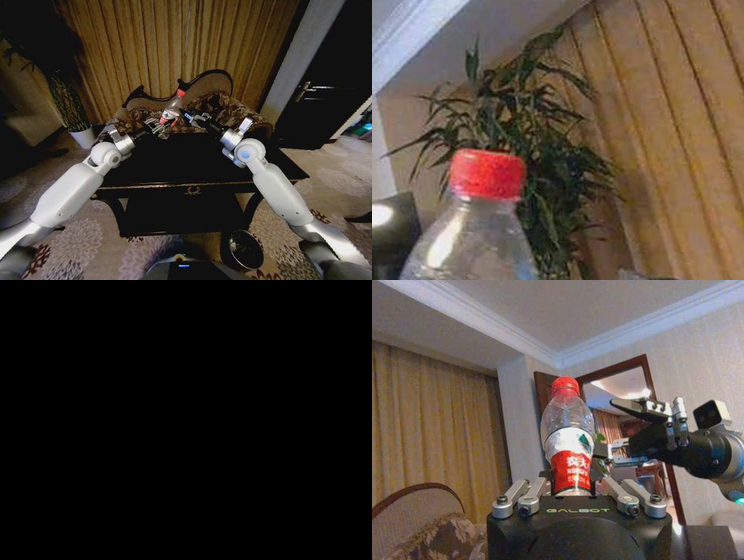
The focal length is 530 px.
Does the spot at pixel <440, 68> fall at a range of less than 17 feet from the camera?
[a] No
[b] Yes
[b] Yes
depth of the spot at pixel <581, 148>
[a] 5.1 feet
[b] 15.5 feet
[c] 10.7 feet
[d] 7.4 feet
[d] 7.4 feet
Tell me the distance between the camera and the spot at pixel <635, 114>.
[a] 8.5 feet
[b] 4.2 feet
[a] 8.5 feet
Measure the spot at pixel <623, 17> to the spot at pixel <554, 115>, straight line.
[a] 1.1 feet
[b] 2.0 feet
[b] 2.0 feet
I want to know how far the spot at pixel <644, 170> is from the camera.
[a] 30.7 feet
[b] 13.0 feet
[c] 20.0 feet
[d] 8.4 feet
[d] 8.4 feet
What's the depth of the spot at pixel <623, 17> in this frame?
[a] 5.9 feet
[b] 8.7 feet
[b] 8.7 feet
